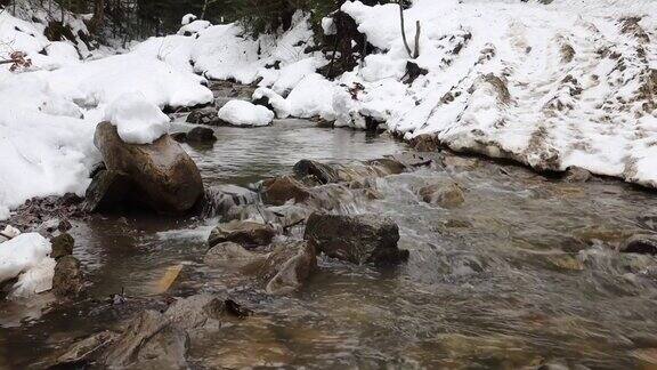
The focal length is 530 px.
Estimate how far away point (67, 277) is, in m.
4.367
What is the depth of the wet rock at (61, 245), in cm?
492.6
